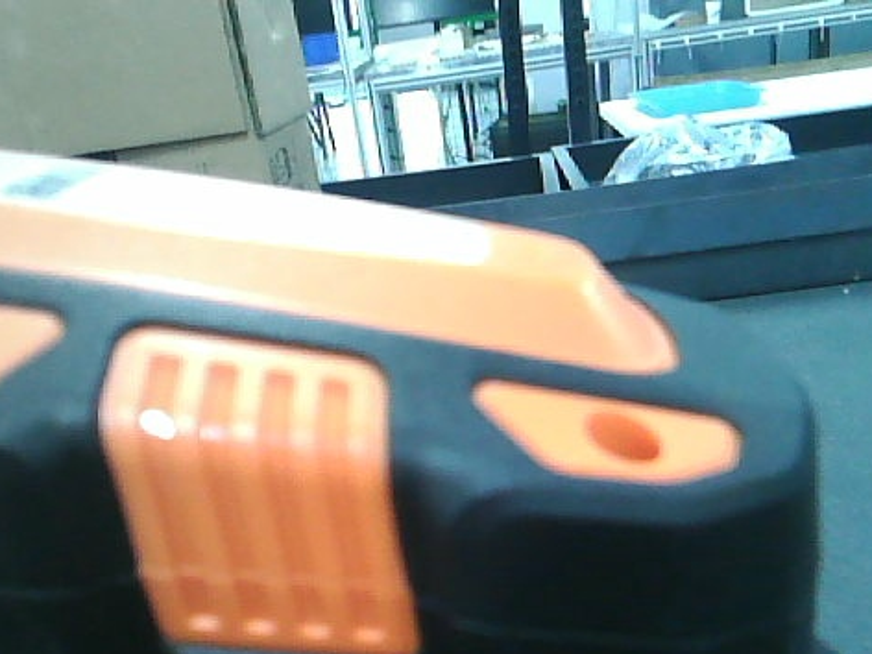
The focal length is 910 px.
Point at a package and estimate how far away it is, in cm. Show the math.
Location: (682, 146)
Endpoints: (621, 154), (782, 131)
Apparent span = sqrt((782 - 621)**2 + (154 - 131)**2) = 163 px
Physical span ~ 24.8 cm
Distance from the camera = focal length * physical span / apparent span = 910 * 24.8 / 163 = 138.5 cm
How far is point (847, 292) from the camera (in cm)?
68.0
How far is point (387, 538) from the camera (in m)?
0.064
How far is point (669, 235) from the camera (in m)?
0.682
